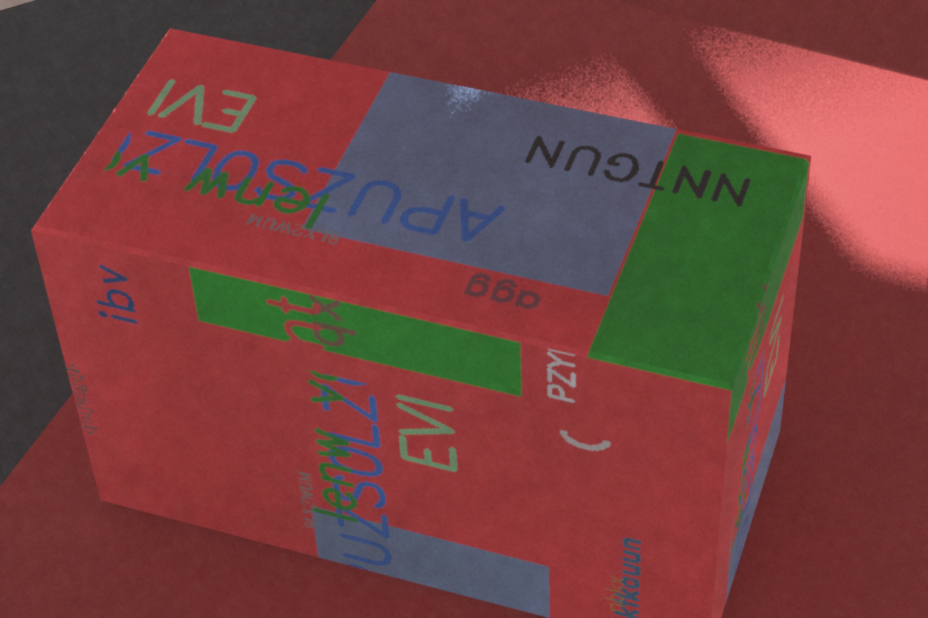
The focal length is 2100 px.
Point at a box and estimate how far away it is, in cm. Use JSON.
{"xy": [429, 327], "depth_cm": 35.5}
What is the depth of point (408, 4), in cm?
53.9
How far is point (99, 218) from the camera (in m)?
0.373
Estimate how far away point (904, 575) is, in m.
0.410
